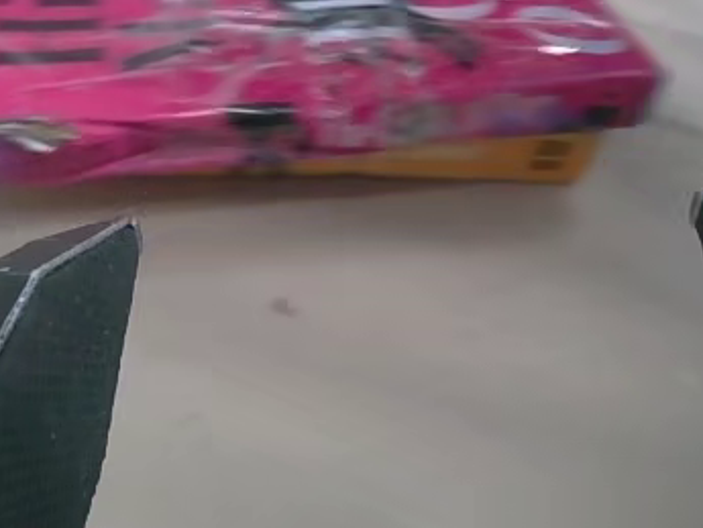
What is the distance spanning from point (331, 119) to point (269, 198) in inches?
1.90

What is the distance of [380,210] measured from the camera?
29.0 cm

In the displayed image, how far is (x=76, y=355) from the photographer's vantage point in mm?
80

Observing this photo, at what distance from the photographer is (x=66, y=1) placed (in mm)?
272

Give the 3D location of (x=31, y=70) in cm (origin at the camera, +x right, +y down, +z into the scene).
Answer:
(-10.1, -6.1, 24.7)

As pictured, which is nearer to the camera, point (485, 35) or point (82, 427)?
point (82, 427)

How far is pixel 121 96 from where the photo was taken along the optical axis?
0.24 m

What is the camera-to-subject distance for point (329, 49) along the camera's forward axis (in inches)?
10.53

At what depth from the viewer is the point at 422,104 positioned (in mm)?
258

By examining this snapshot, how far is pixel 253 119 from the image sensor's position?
0.807ft

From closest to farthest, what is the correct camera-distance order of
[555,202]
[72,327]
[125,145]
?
[72,327]
[125,145]
[555,202]

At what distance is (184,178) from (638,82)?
16.5 centimetres

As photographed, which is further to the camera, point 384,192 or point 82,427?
point 384,192

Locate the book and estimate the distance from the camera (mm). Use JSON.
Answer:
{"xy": [304, 9], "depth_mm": 283}

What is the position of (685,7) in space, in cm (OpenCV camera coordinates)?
(19.5, -15.0, 45.8)

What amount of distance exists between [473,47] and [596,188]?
83 mm

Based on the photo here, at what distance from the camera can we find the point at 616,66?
0.915 ft

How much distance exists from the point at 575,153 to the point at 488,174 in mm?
35
